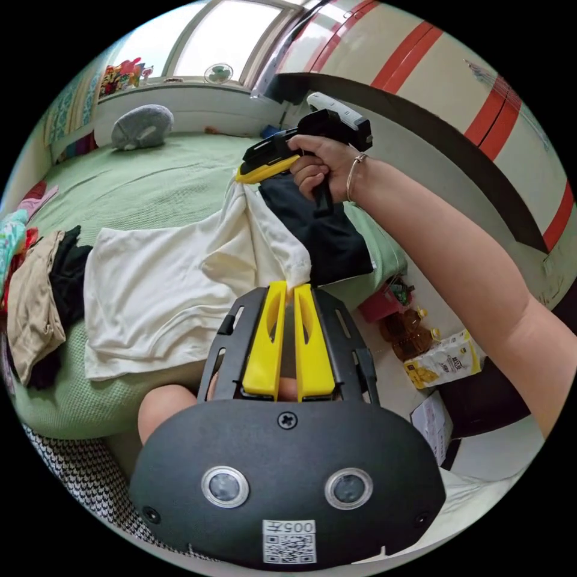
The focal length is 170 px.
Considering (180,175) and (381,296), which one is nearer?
(180,175)

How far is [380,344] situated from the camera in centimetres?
132.2

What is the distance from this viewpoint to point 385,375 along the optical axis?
46.66 inches

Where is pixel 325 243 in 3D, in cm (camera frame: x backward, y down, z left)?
(-46.5, -14.1, -9.8)

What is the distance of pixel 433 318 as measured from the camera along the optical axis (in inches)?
43.89

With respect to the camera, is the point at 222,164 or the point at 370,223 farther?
the point at 370,223

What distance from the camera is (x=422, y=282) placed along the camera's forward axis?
112.2cm

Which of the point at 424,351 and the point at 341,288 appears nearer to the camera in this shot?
the point at 341,288

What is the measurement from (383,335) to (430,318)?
0.445 metres

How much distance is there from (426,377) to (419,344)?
366mm

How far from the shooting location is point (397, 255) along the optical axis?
3.015ft

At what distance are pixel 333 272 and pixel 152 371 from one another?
508 millimetres

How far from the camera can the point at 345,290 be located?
588 millimetres

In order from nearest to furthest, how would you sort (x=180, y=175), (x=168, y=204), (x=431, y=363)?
1. (x=168, y=204)
2. (x=180, y=175)
3. (x=431, y=363)

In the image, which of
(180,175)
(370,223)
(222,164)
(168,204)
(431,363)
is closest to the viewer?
(168,204)

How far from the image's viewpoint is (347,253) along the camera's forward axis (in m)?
0.504

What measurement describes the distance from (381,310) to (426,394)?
1.178 meters

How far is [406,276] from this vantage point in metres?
1.196

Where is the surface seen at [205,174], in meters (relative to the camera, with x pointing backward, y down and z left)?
(-0.610, -0.545, 0.397)

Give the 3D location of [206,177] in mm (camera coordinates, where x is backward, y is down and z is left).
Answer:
(-599, -519, 381)

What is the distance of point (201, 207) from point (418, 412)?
2.148m

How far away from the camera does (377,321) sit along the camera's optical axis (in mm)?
1406

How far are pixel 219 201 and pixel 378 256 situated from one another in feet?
2.491
